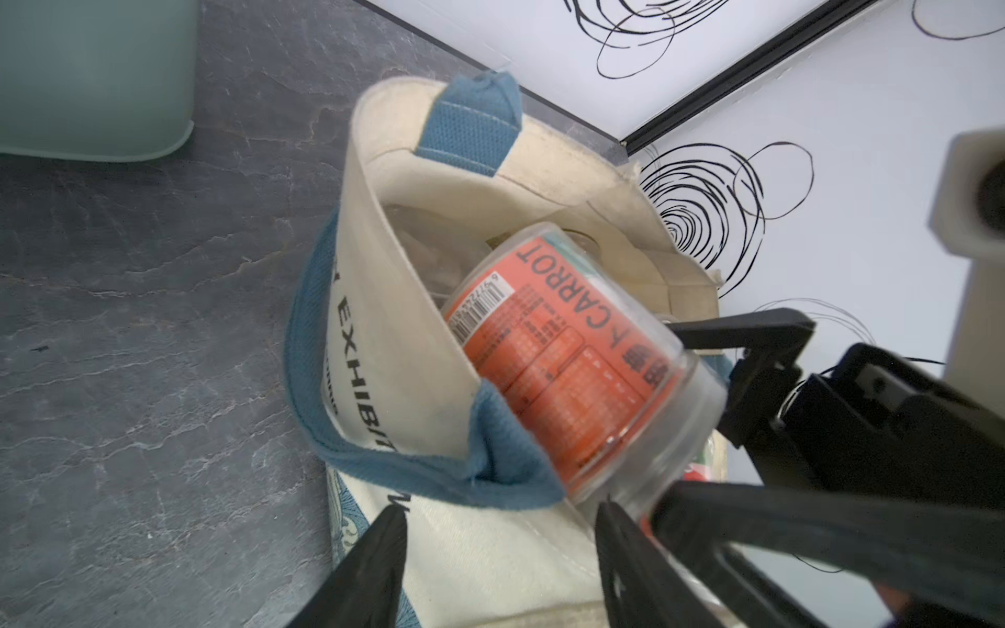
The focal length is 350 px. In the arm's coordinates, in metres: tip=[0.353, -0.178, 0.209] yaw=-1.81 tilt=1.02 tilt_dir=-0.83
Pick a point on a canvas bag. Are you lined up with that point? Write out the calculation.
Canvas bag: at (392, 358)
Spot straight below the gripper: (498, 517)
Error right in the image ~ -0.022 m
Error up in the image ~ 0.042 m
Image right, in the arm's axes = (cos(yaw), sin(yaw)) = (cos(-1.81), sin(-1.81)) = (-0.237, -0.972)
Image up, in the arm's axes = (-sin(yaw), cos(yaw)) = (0.972, -0.237)
Move = error right * image right + error up * image up = -0.022 * (-0.237, -0.972) + 0.042 * (0.972, -0.237) = (0.046, 0.011) m
New position = tip + move = (0.353, -0.178) + (0.046, 0.011) = (0.399, -0.167) m
Length of the move = sqrt(0.046**2 + 0.011**2) = 0.047 m
Lined up (within 0.02 m)? 0.047 >= 0.02, so no
